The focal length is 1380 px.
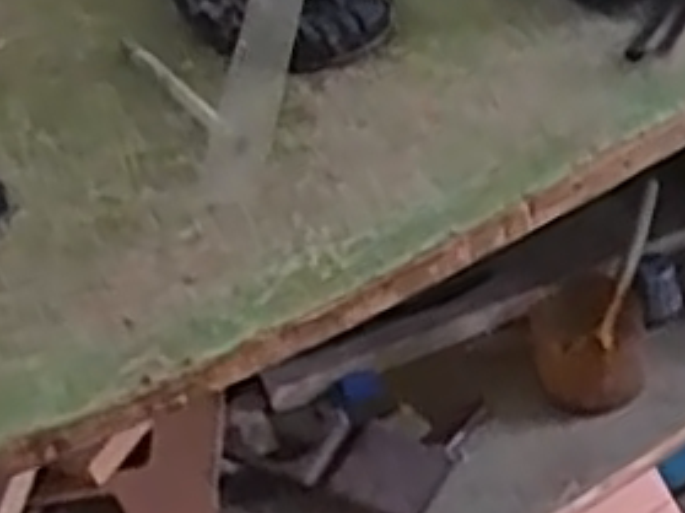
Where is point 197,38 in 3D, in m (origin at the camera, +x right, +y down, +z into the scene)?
(-0.077, -0.118, 0.763)

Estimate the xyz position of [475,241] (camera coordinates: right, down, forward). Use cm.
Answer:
(5.9, -0.7, 60.9)

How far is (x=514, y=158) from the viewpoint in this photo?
639mm

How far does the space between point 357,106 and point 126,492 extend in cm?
26.5

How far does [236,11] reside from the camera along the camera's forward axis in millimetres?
738

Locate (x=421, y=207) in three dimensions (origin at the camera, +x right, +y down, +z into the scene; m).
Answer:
(0.035, -0.022, 0.619)

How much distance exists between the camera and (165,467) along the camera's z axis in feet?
2.65

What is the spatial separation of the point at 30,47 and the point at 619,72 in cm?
32.6

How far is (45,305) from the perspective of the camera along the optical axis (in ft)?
2.00

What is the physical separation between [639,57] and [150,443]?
1.170 ft

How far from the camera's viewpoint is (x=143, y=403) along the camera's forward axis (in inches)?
22.34

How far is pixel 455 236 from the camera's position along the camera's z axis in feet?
1.97

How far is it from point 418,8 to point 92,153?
0.19 metres

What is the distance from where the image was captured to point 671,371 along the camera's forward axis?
0.80 metres

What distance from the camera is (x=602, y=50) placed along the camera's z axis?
676 millimetres

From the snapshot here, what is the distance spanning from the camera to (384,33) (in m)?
0.72
